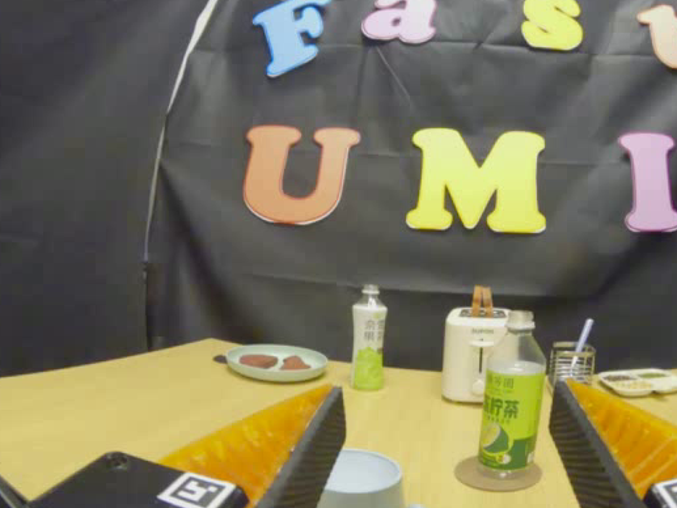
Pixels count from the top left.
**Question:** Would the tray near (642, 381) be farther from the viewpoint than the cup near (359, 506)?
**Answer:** Yep

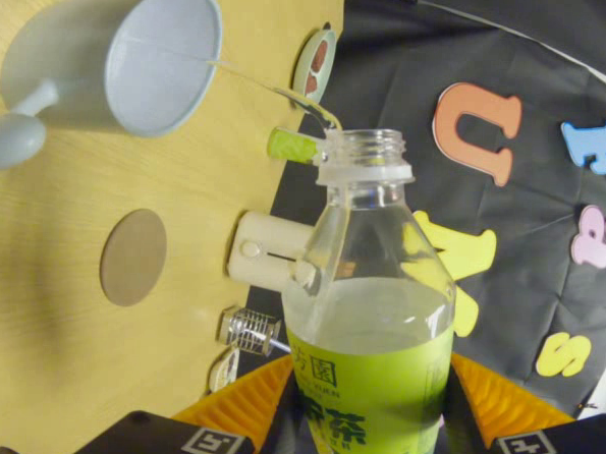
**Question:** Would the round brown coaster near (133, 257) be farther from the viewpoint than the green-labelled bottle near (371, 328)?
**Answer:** Yep

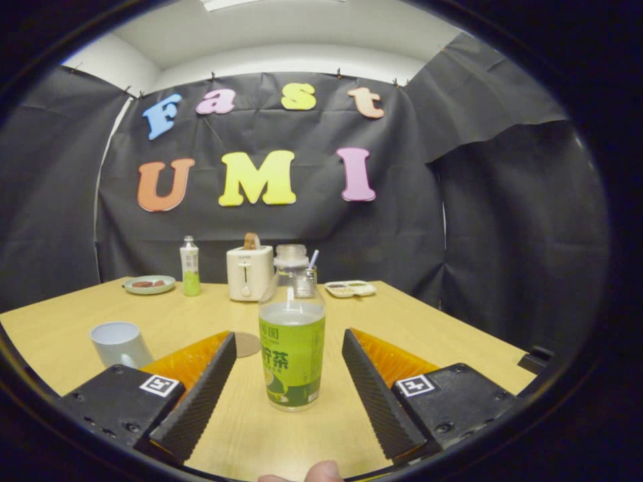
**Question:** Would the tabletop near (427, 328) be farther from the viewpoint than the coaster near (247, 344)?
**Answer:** Yep

